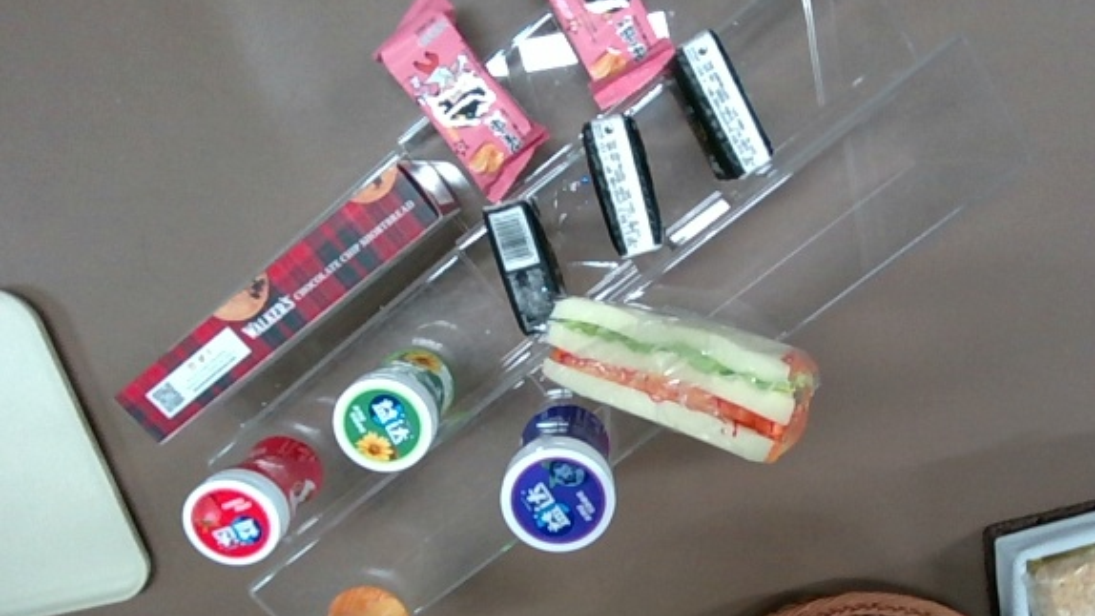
Prompt: The sandwich near 731,388: how wide in inches? Tell me briefly.
Response: About 2 inches, judging by the image.

Prompt: What's the distance to the sandwich near 731,388 from the camera position in inches? Answer in a sentence.
Response: That's 13 inches.

